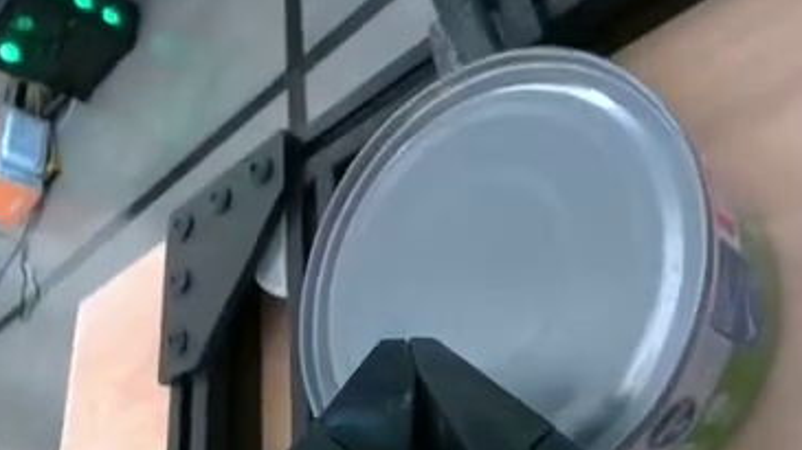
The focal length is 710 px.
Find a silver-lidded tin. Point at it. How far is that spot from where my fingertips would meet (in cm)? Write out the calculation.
Where the fingertips would meet: at (399, 382), depth ≈ 11.0 cm
Silver-lidded tin: at (548, 251), depth ≈ 10.8 cm
Forward = object depth - fingertip depth = 10.8 - 11.0 = -0.2 cm
Right of the fingertips ≈ 2.2 cm
Down from the fingertips ≈ -2.0 cm
Straight-line distance = sqrt(forward^2 + right^2 + down^2) = sqrt((-0.2)^2 + 2.2^2 + (-2.0)^2) = 3.0 cm
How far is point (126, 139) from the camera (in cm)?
238.9
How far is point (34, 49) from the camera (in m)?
2.695
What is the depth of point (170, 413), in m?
0.210
